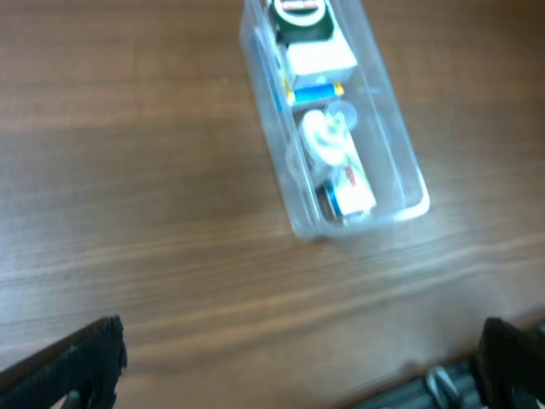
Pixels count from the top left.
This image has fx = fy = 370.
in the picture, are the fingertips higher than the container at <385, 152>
No.
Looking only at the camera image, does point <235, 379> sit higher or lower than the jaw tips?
Lower.
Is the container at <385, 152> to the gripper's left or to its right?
Right.
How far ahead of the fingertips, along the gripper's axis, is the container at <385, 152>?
Around 33.3 cm.
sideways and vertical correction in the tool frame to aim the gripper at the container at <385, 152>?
Right by 9.2 cm and down by 5.9 cm.
